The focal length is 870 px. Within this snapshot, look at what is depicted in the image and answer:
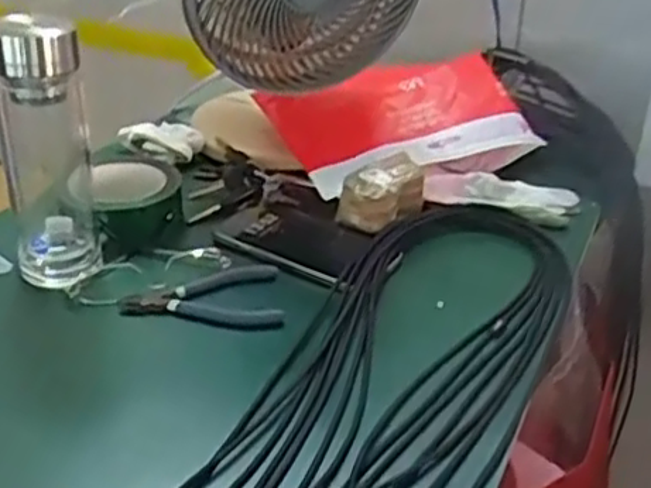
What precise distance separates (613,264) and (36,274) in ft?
1.98

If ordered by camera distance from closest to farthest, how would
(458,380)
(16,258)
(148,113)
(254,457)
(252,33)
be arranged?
(254,457) → (458,380) → (16,258) → (252,33) → (148,113)

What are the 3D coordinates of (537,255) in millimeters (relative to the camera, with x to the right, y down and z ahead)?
(193, 11, 787)

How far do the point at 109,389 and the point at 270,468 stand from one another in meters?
0.18

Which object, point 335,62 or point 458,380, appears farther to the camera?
point 335,62

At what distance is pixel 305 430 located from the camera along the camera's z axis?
56.5cm

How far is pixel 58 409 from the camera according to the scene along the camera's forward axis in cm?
64.6

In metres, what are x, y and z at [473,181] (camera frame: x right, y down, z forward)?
(0.141, -0.060, 0.823)

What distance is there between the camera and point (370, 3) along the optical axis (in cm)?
83.3

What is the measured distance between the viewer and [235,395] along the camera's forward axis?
0.65 m

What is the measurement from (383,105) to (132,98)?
66.9 cm

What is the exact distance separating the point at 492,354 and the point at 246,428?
0.19m

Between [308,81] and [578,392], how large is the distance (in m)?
0.41

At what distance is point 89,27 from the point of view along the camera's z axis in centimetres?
133.2

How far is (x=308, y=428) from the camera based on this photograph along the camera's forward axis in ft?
1.86

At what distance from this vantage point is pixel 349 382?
2.006 ft

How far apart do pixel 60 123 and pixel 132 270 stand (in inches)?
5.25

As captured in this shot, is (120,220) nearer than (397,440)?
No

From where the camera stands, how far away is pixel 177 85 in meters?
1.34

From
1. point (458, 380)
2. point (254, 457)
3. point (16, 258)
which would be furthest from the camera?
point (16, 258)

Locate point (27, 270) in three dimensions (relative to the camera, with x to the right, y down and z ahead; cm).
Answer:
(-23.9, 2.1, 69.9)

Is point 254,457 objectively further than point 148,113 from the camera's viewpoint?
No

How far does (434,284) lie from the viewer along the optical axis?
0.73 metres
